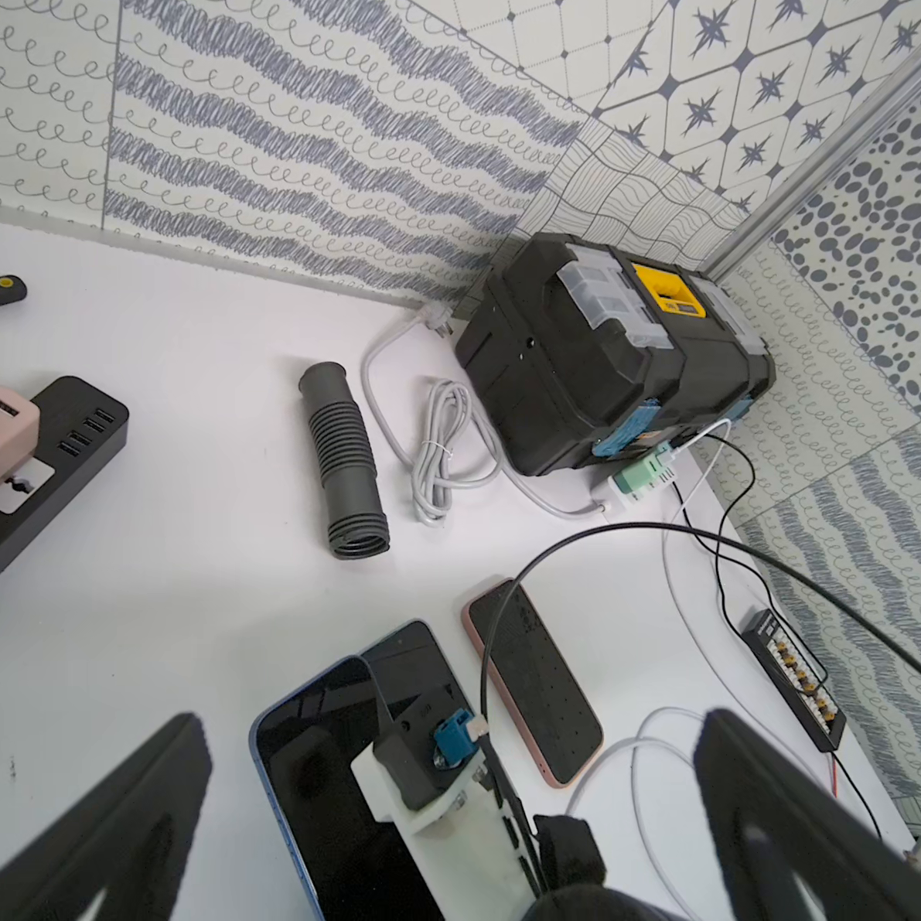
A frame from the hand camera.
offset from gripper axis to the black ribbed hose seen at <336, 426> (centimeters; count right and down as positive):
(-9.8, 9.6)
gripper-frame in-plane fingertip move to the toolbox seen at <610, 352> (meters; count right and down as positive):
(0.146, 0.058)
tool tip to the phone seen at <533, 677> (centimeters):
37.0
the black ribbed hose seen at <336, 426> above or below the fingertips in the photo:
above
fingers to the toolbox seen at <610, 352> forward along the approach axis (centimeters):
40.5
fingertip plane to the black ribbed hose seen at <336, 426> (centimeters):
33.4
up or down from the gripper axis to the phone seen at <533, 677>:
down
